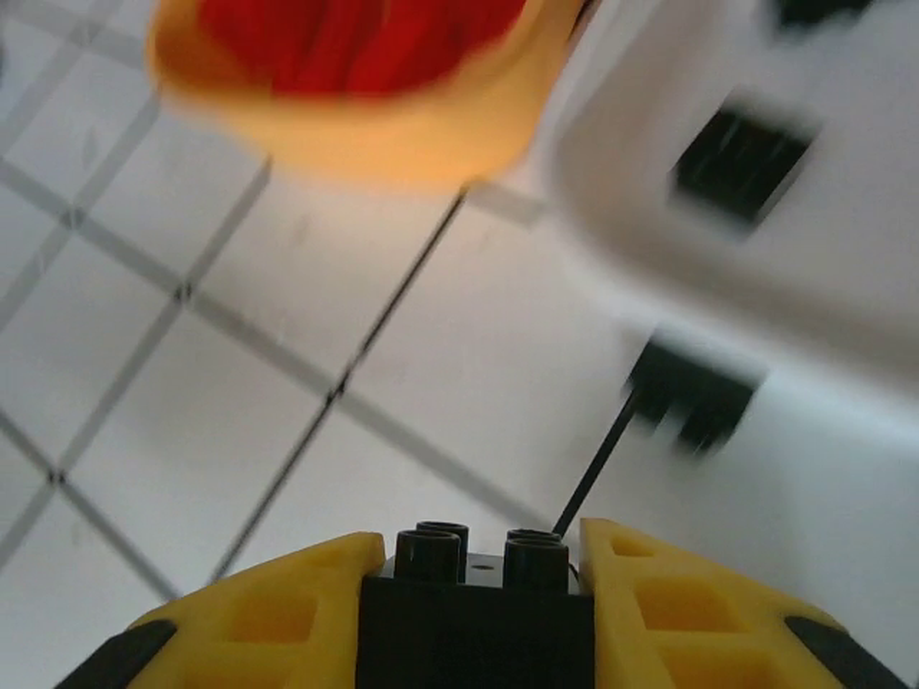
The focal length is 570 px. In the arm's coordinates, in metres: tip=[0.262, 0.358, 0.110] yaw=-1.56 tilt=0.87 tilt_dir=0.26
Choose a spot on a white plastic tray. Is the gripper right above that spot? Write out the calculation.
White plastic tray: at (804, 273)
Where the gripper would land: (471, 559)
Offset right in the picture ≈ 0.088 m
Offset up in the picture ≈ 0.087 m
Picture right, in the arm's axes = (cos(yaw), sin(yaw)) = (cos(-1.56), sin(-1.56)) = (0.011, -1.000)
Picture up, in the arm's axes = (-sin(yaw), cos(yaw)) = (1.000, 0.011)
Move = offset right × picture right + offset up × picture up = 0.088 × (0.011, -1.000) + 0.087 × (1.000, 0.011) = (0.088, -0.087) m
Goal = tip + move = (0.262, 0.358) + (0.088, -0.087) = (0.350, 0.271) m
Distance to move = √(0.088² + (-0.087)²) = 0.124 m
Lined up (within 0.02 m)? 0.124 ≥ 0.02, so no
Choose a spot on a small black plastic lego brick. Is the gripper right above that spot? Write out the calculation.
Small black plastic lego brick: at (474, 643)
Where the gripper would land: (471, 559)
Offset right in the picture ≈ 0.006 m
Offset up in the picture ≈ -0.010 m
Picture right, in the arm's axes = (cos(yaw), sin(yaw)) = (cos(-1.56), sin(-1.56)) = (0.011, -1.000)
Picture up, in the arm's axes = (-sin(yaw), cos(yaw)) = (1.000, 0.011)
Move = offset right × picture right + offset up × picture up = 0.006 × (0.011, -1.000) + (-0.010) × (1.000, 0.011) = (-0.010, -0.006) m
Goal = tip + move = (0.262, 0.358) + (-0.010, -0.006) = (0.252, 0.352) m
Distance to move = √((-0.010)² + (-0.006)²) = 0.012 m
Lined up (within 0.02 m)? 0.012 < 0.02, so yes
